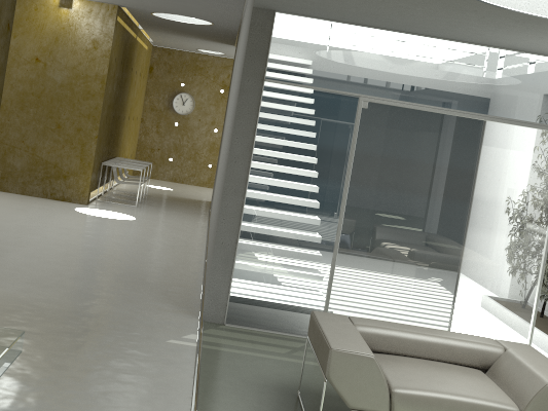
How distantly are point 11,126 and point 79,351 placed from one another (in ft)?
30.0

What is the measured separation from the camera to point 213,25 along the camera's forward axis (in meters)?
15.4

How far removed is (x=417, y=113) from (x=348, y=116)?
59cm

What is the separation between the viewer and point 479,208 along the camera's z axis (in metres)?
7.84

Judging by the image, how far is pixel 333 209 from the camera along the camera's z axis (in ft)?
25.6

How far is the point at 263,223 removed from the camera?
778 cm

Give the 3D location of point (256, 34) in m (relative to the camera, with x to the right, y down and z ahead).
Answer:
(-0.15, -1.44, 7.63)

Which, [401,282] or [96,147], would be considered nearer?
[401,282]

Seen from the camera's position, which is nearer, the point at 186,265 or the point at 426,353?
the point at 426,353

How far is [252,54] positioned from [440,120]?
5.52ft

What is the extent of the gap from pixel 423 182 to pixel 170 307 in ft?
8.10

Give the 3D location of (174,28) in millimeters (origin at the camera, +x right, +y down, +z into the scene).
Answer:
(-1883, -3350, 17009)

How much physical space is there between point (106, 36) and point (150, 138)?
8.14 meters

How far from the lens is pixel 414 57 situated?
25.3 ft

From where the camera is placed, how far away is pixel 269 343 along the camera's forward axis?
24.4ft

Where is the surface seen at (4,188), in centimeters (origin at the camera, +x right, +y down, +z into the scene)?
(-439, -27, 1466)

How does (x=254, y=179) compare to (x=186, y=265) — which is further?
(x=186, y=265)

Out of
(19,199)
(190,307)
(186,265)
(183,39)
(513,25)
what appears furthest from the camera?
(183,39)

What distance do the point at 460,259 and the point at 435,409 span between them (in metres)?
2.89

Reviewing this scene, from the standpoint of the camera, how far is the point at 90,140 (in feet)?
48.1

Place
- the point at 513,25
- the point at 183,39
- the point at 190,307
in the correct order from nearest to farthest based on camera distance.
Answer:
1. the point at 513,25
2. the point at 190,307
3. the point at 183,39

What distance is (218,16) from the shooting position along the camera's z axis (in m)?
14.0

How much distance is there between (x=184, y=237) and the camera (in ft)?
42.2
